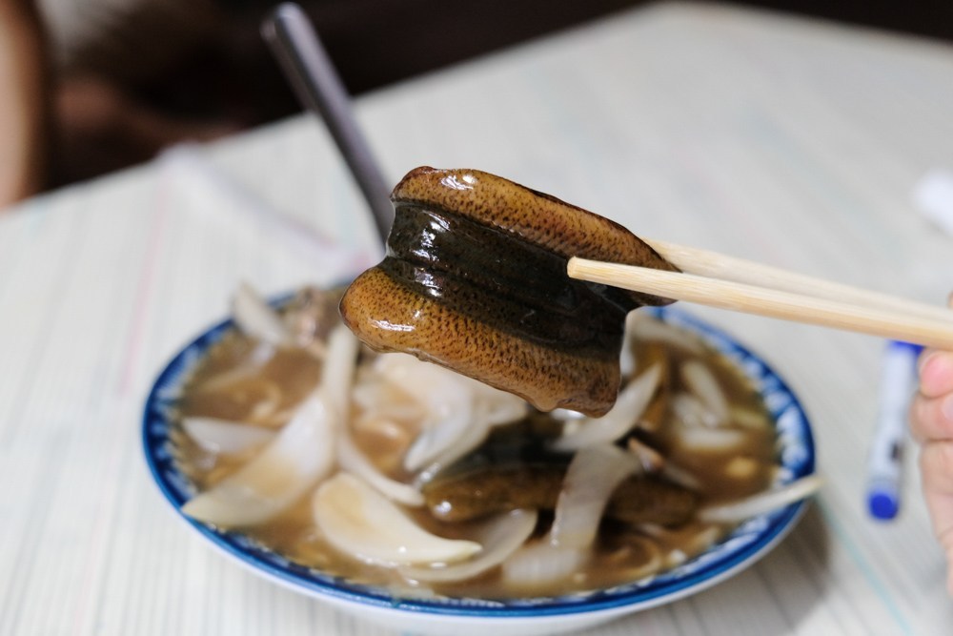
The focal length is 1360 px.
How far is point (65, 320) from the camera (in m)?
0.537
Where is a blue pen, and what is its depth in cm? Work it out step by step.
Position in the image: (890, 430)
Endpoints: (881, 520), (903, 342)
Size in pixels = sqrt((903 - 881)**2 + (520 - 342)**2) = 179 px
Real size ~ 5.9 cm
Distance = focal length * real size / size in pixels = 1360 * 5.9 / 179 = 44.8 cm
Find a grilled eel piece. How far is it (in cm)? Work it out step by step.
Position in the image: (500, 287)
Endpoints: (389, 247), (620, 333)
Size in pixels = sqrt((620 - 389)**2 + (333 - 247)**2) = 246 px
Real size ~ 6.0 cm
Distance = focal length * real size / size in pixels = 1360 * 6.0 / 246 = 33.2 cm
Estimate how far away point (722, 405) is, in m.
0.434
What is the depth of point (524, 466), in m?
0.385
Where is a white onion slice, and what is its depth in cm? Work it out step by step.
Position in the image: (287, 451)
Endpoints: (226, 525), (355, 338)
Size in pixels = sqrt((355 - 226)**2 + (525 - 338)**2) = 227 px
Real size ~ 6.6 cm
Distance = focal length * real size / size in pixels = 1360 * 6.6 / 227 = 39.5 cm
